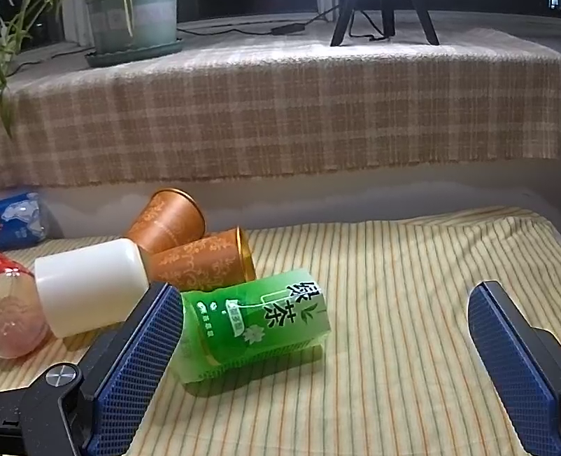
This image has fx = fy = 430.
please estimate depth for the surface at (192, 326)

27.9 cm

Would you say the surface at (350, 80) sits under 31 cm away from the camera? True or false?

false

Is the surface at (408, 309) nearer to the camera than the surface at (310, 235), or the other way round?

the surface at (408, 309)

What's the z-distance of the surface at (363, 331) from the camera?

33.8 cm

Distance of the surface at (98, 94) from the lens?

44.5 cm

